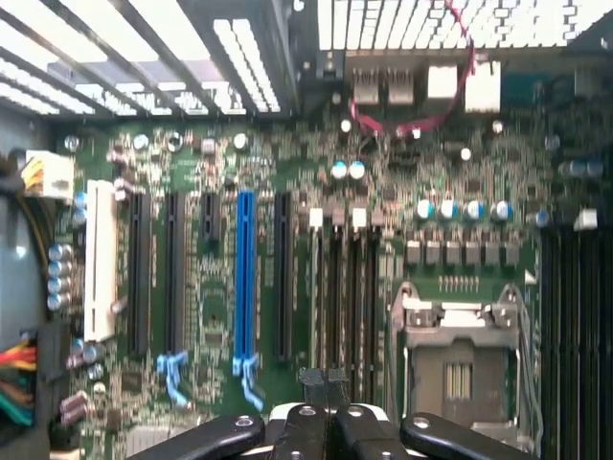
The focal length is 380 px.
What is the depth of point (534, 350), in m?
0.20
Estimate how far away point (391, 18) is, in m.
0.15
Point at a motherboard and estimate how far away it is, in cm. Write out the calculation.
Pixel: (285, 248)
Edge pixels: (70, 287), (539, 275)
Size in the image = sqrt((539 - 70)**2 + (287 - 275)**2) = 469 px
True size ~ 26.4 cm
Distance from the camera = focal length * true size / size in the image = 380 * 26.4 / 469 = 21.4 cm
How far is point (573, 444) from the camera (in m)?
0.20
